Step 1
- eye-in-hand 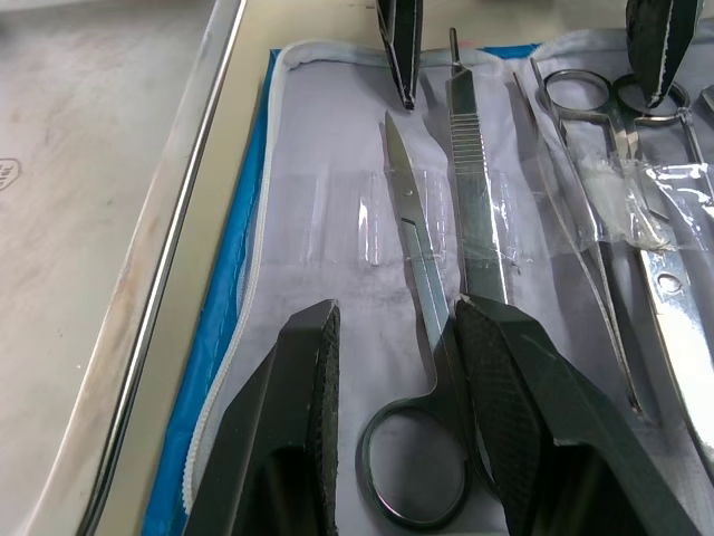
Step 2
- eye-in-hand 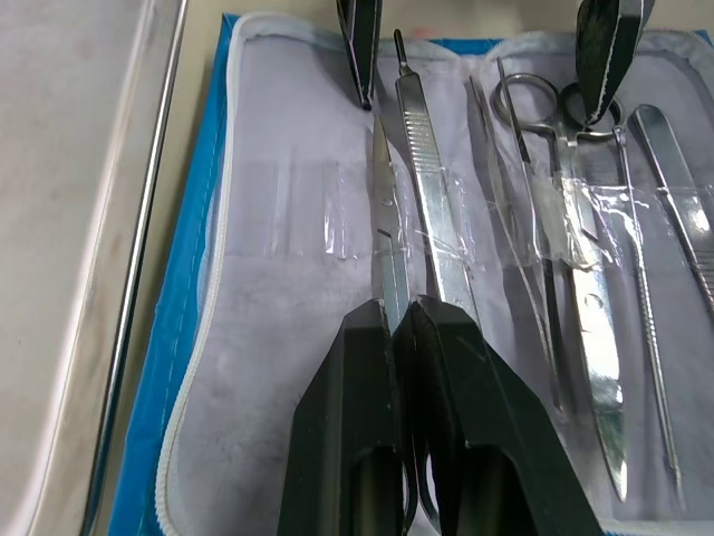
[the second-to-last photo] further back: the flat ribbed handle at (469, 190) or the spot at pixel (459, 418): flat ribbed handle at (469, 190)
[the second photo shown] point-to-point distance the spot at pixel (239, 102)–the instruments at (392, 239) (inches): 3
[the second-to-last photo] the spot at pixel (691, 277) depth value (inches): 4
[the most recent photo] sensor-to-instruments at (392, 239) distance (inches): 5
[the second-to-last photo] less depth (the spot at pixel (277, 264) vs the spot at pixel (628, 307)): spot at pixel (628, 307)
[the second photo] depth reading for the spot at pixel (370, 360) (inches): 3
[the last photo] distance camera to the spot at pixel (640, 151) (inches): 6
